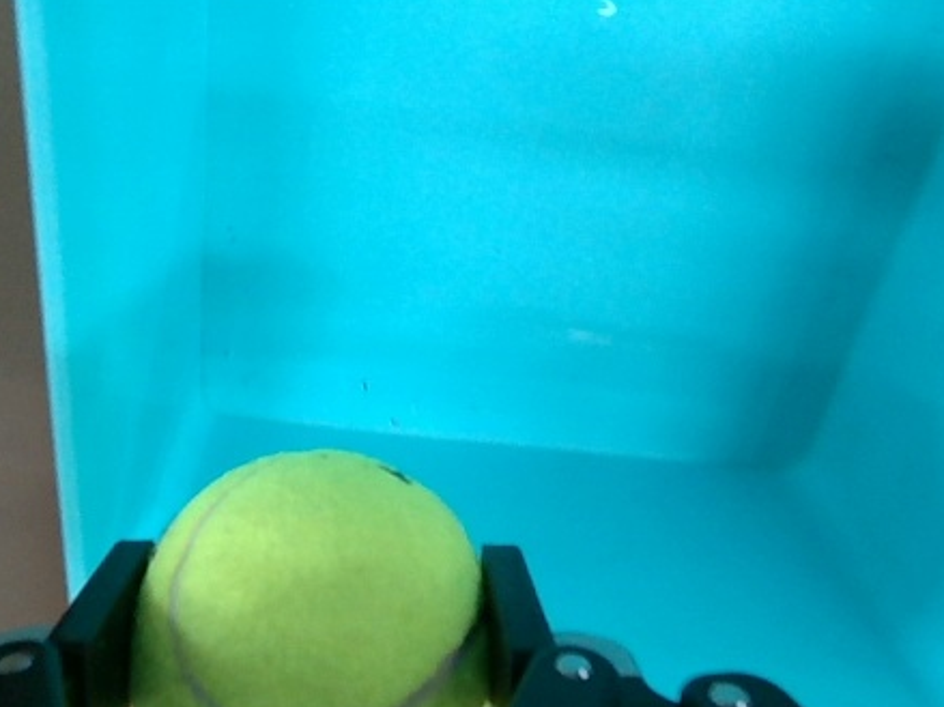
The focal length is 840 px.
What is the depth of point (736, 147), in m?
0.26
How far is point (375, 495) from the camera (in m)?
0.15
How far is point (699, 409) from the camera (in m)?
0.30
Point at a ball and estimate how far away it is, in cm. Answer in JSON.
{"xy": [315, 617], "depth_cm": 12.8}
